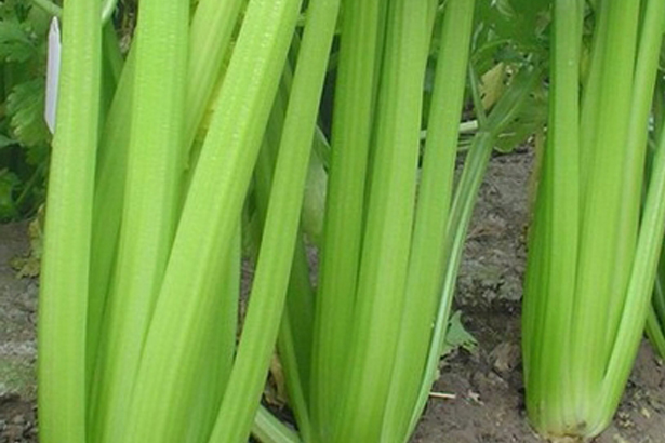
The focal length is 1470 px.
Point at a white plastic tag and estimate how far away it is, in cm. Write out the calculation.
Pixel: (52, 72)
Opposite edges: (51, 133), (55, 17)
Span in pixels = √((55 - 51)² + (133 - 17)²) = 116 px
Actual span ≈ 7.5 cm
Distance from the camera = focal length · actual span / span in pixels = 1470 · 7.5 / 116 = 95.0 cm
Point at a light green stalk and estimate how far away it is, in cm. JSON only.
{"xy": [348, 158], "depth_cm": 99.5}
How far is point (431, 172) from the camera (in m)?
1.042
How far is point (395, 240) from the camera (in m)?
1.000
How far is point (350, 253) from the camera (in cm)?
100.2
